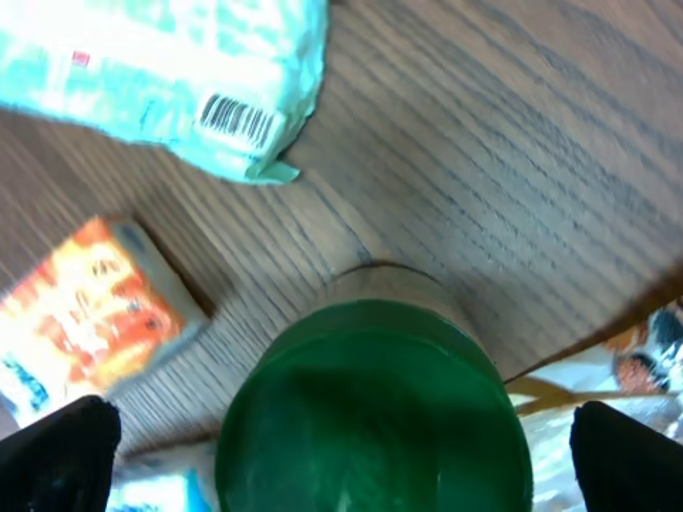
State the lateral offset of the green lid with respect to the gripper tips. Say it as you would aloud.

Right by four millimetres.

